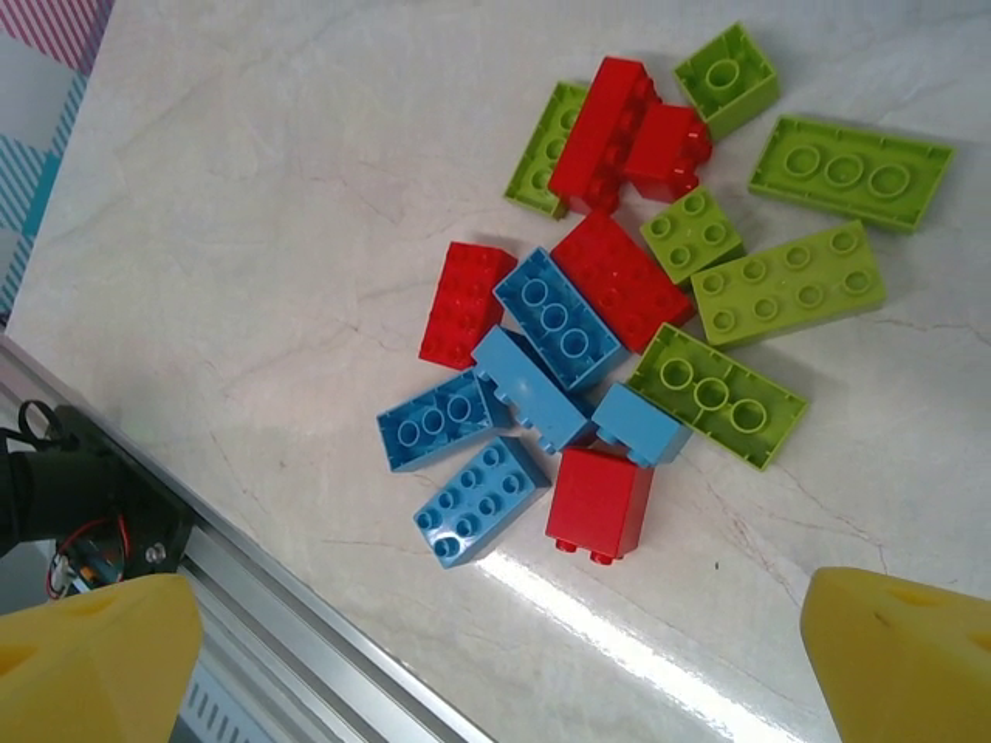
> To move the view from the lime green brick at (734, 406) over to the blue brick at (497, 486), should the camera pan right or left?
Left
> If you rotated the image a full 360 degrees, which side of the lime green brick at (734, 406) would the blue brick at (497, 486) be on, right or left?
Left
